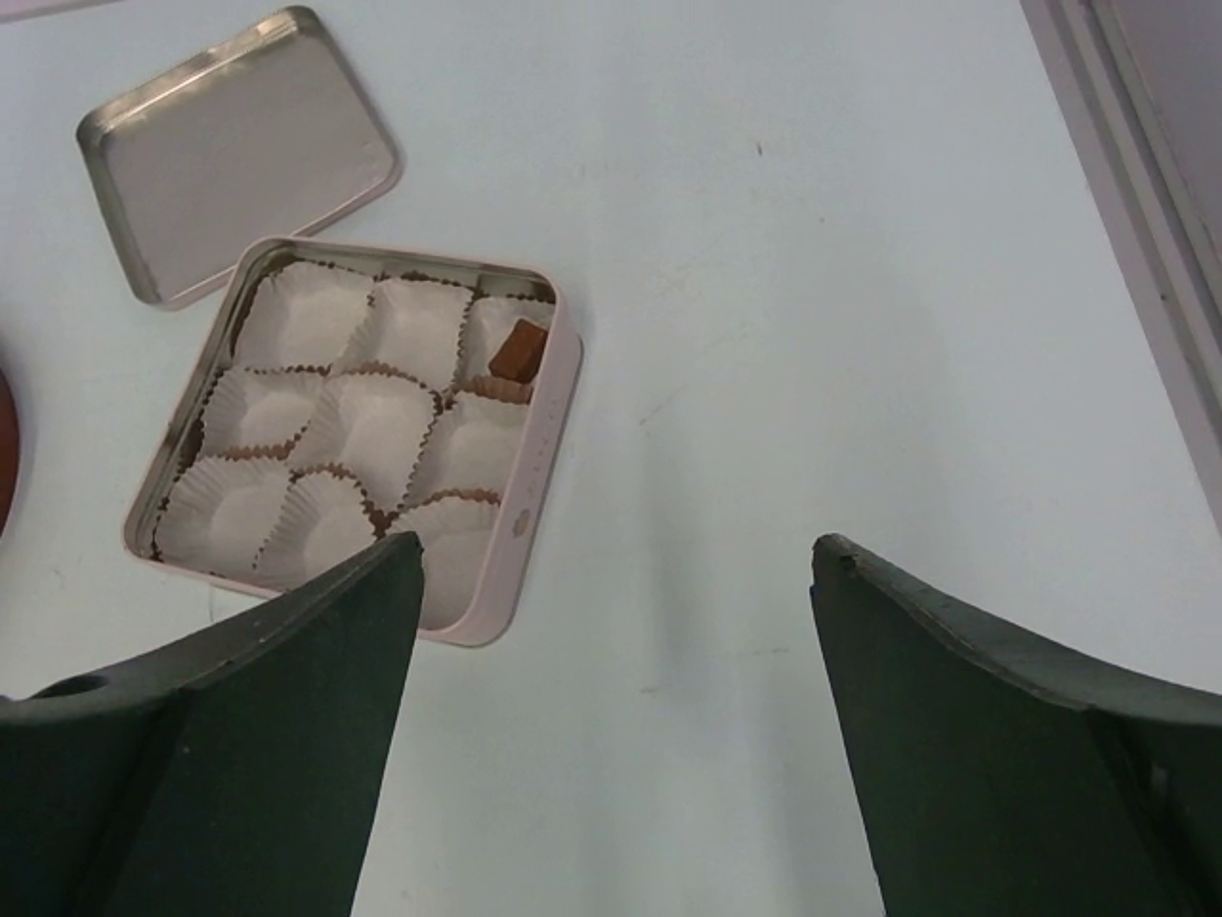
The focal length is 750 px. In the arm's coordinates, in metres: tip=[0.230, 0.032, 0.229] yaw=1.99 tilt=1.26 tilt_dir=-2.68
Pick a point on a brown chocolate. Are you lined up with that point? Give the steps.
Brown chocolate: pixel (520, 358)
Going straight down, the gripper lands at: (685, 663)
Offset right in the picture ~ -0.077 m
Offset up in the picture ~ 0.149 m
Picture right, in the arm's axes = (cos(yaw), sin(yaw)) = (cos(1.99), sin(1.99)) = (-0.407, 0.913)
Picture up, in the arm's axes = (-sin(yaw), cos(yaw)) = (-0.913, -0.407)
Move = offset right * picture right + offset up * picture up = -0.077 * (-0.407, 0.913) + 0.149 * (-0.913, -0.407) = (-0.105, -0.131) m
Target = tip + move = (0.230, 0.032) + (-0.105, -0.131) = (0.125, -0.099) m
Length of the move = sqrt((-0.105)**2 + (-0.131)**2) = 0.168 m
Lined up (within 0.02 m)? 0.168 >= 0.02, so no
